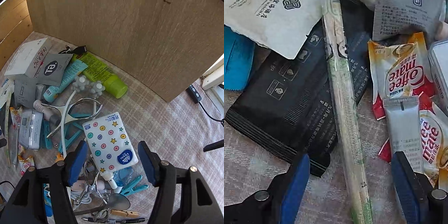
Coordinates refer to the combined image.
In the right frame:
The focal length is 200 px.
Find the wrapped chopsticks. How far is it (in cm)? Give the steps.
Pixel: (345, 107)
Edges: (336, 129), (358, 125)
Size in the image = sqrt((358 - 336)**2 + (129 - 125)**2) = 22 px
Real size ~ 1.4 cm
Distance from the camera = focal length * real size / size in the image = 200 * 1.4 / 22 = 12.7 cm
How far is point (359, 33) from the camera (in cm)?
14.5
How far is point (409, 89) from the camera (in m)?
0.154
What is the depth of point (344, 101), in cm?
12.8
